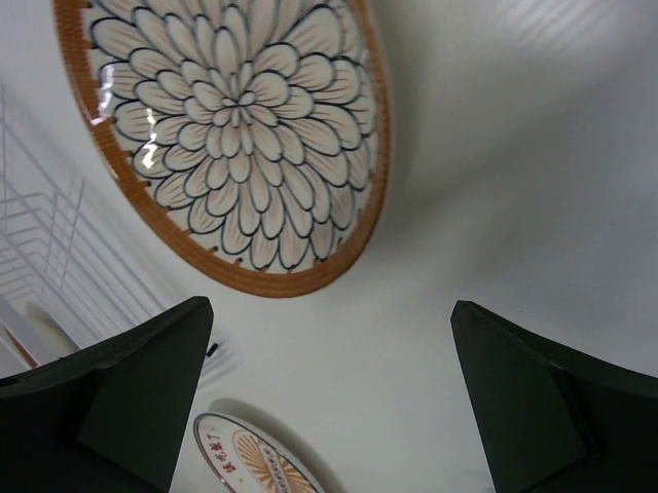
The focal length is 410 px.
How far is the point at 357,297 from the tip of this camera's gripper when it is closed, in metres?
0.093

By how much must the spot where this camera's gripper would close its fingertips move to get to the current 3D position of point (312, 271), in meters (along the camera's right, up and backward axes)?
(-0.010, 0.011, -0.058)

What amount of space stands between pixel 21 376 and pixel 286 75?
164 millimetres

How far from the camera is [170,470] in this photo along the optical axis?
11.6 centimetres

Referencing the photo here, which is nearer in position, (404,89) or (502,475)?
(502,475)

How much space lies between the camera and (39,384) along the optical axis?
72 mm

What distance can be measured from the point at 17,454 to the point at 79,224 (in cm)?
41.0

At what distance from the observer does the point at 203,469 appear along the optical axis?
0.593 metres

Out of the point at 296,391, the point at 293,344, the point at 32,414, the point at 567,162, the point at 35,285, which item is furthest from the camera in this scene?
the point at 35,285

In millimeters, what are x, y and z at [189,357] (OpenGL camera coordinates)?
(-47, -34, -130)

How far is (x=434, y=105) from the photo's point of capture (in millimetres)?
164

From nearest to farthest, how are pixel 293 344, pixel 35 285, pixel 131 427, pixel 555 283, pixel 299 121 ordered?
pixel 131 427, pixel 555 283, pixel 299 121, pixel 293 344, pixel 35 285

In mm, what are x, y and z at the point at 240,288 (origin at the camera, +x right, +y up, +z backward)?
(-57, -22, -238)

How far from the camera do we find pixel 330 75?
0.178 m

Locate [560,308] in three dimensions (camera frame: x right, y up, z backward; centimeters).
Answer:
(9.9, -2.5, -17.7)

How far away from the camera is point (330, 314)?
10.33 inches

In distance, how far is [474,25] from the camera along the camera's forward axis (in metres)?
0.143

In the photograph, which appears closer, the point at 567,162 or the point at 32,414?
the point at 32,414

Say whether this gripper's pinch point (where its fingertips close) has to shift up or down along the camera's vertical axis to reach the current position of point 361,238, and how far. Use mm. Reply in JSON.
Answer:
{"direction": "up", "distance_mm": 27}

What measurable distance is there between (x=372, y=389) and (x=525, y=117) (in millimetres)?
199

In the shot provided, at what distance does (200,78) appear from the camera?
222 mm

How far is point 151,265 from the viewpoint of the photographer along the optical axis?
0.363 metres

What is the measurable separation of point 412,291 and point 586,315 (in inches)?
3.16

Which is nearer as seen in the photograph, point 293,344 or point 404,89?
point 404,89

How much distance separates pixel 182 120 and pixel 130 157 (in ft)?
0.142

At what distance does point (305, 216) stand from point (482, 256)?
0.094 m

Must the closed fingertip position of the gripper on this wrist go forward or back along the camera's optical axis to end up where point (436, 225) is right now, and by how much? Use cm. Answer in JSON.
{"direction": "forward", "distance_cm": 4.1}
